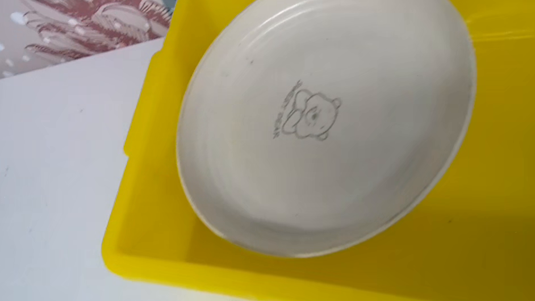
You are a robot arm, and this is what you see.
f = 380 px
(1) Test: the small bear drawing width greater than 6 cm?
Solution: no
